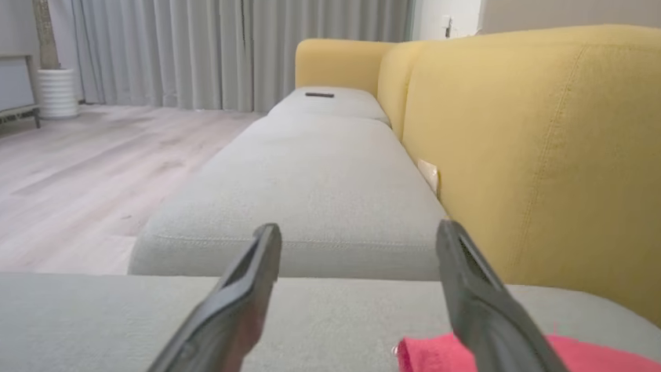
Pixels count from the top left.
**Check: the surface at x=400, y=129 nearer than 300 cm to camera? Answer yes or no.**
Yes.

